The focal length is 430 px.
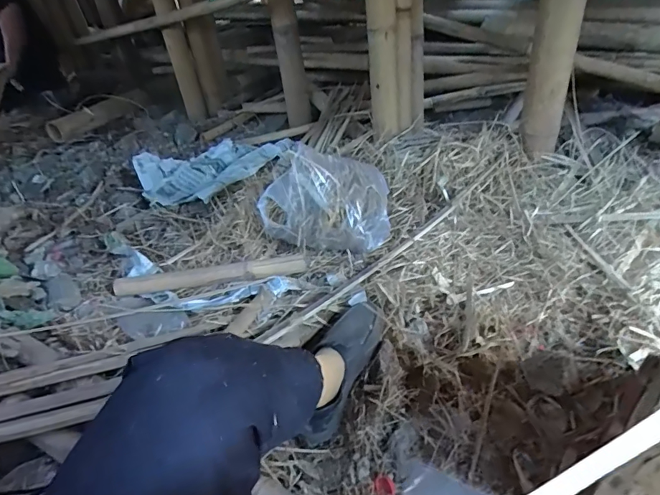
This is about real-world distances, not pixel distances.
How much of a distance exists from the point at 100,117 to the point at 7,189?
2.008ft

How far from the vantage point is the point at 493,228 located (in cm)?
103.0

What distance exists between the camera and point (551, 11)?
1015mm

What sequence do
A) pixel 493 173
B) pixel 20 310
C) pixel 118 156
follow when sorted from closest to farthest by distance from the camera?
pixel 20 310 < pixel 493 173 < pixel 118 156

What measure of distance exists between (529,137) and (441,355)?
0.693 metres

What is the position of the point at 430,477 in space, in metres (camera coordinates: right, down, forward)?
(0.055, 0.125, 0.234)

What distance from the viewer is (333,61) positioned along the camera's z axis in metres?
1.922

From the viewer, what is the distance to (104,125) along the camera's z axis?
190.8 centimetres

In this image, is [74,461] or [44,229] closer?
[74,461]

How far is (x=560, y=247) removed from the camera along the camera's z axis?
37.66 inches

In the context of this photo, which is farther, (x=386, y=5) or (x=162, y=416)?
(x=386, y=5)

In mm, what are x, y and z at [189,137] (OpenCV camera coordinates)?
(-581, -454, 1774)

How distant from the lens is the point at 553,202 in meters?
1.063

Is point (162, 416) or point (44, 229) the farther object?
point (44, 229)

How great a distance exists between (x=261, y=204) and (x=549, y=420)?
0.718m

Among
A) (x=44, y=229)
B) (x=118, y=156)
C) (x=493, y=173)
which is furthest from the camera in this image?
(x=118, y=156)

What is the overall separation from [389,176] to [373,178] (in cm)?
17.1

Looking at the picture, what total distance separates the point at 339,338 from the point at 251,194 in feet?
1.568

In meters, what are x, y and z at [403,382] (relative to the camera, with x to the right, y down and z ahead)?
(0.129, 0.237, 0.753)

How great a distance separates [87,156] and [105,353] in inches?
45.42

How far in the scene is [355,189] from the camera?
1.001 meters

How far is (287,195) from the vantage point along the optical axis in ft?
3.266

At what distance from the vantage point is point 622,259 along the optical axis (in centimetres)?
91.4
